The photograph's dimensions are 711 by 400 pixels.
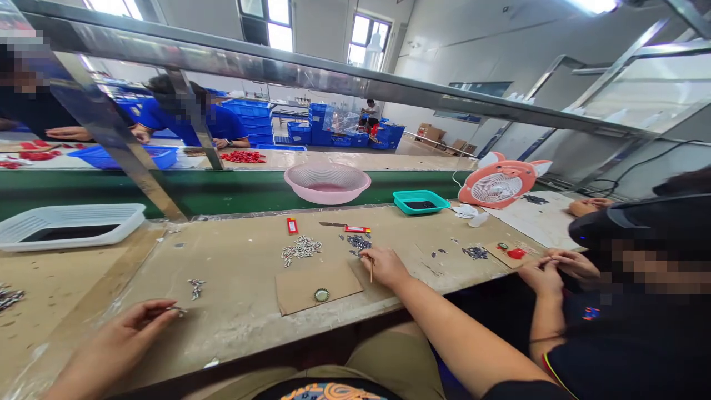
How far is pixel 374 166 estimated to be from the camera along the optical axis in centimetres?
112.7

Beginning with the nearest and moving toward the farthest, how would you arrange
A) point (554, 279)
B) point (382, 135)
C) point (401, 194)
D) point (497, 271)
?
point (554, 279), point (497, 271), point (401, 194), point (382, 135)

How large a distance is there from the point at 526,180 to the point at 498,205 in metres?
0.170

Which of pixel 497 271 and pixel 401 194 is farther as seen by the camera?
pixel 401 194

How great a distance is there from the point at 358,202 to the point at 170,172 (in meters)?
0.862

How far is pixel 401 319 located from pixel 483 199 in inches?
28.92

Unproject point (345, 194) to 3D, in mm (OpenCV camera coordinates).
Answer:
(-18, -51, 665)

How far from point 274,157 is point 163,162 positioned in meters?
0.475

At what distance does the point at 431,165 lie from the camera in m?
1.338

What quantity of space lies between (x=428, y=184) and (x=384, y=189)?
31.7 centimetres

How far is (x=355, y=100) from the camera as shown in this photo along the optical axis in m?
3.992

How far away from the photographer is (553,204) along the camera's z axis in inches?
38.69

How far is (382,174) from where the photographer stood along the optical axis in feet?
3.425

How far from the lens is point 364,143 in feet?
11.640

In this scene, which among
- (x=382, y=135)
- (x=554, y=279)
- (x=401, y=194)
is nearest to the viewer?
(x=554, y=279)

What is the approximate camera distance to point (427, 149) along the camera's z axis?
16.830 feet

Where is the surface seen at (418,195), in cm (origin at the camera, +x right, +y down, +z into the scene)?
(29.2, -4.8, 74.2)

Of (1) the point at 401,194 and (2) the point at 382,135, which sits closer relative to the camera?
(1) the point at 401,194

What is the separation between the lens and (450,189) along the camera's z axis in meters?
0.965

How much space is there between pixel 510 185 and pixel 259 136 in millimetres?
2153

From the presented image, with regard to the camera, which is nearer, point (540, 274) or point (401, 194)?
point (540, 274)

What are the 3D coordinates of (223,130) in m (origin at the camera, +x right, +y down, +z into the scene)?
(-0.805, -0.619, 1.099)

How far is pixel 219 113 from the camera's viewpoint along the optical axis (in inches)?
40.57
